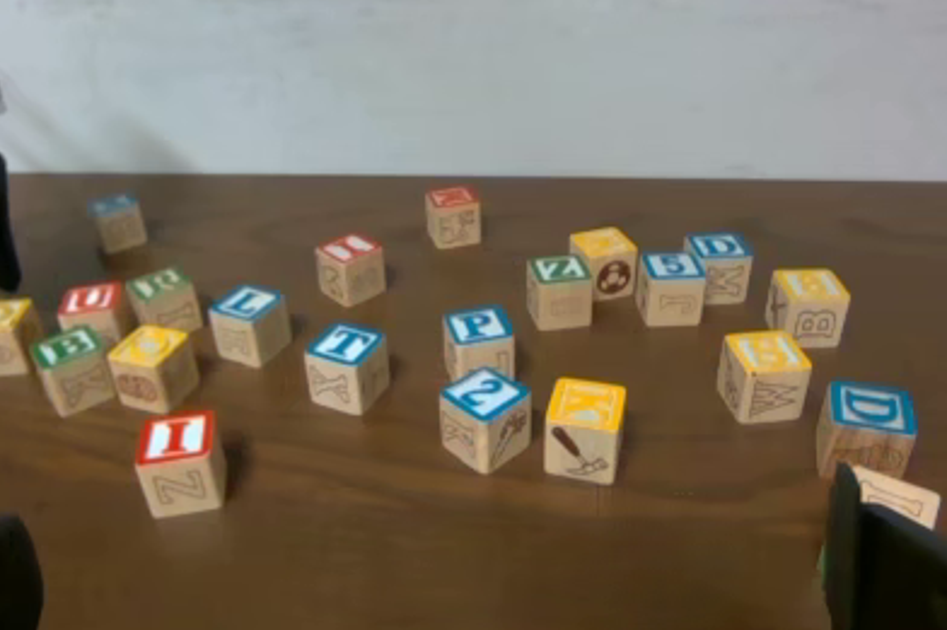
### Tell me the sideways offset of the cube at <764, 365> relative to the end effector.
Estimate: 5.9 inches right.

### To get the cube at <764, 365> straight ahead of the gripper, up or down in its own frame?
It's down.

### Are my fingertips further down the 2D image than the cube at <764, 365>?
Yes.

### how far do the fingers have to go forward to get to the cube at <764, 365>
Around 9.3 inches to go.

